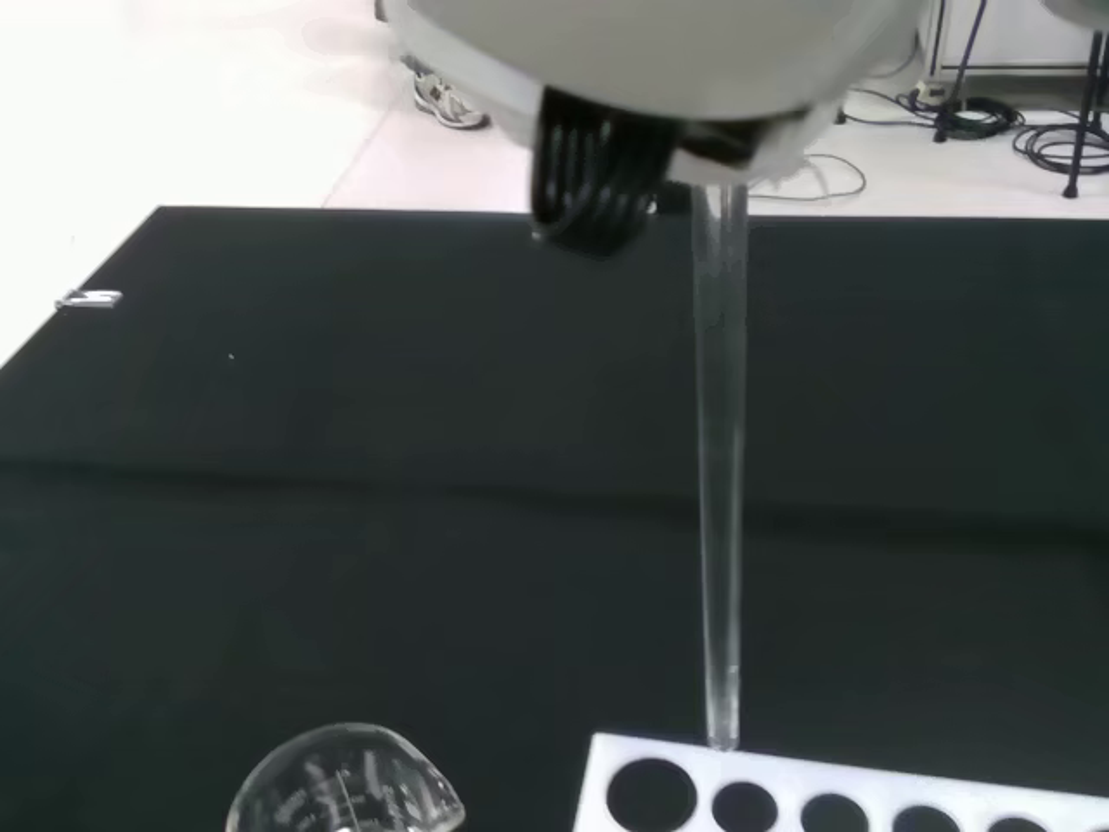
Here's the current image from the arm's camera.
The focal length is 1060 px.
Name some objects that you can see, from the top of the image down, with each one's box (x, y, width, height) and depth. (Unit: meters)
- coiled black cable: [844, 88, 182, 52], 2.722 m
- coiled black cable: [1012, 113, 97, 62], 2.576 m
- small silver metal object: [55, 289, 68, 20], 0.810 m
- white rack with holes: [575, 735, 534, 97], 0.363 m

